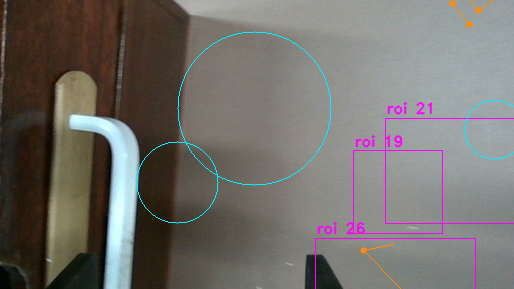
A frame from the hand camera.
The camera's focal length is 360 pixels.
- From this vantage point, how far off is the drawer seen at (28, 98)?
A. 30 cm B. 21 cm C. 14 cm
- C.
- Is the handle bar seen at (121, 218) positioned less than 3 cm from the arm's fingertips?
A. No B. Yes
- A.
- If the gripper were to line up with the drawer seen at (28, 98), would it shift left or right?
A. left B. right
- A.
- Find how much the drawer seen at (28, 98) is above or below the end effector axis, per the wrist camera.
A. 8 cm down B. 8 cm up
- B.
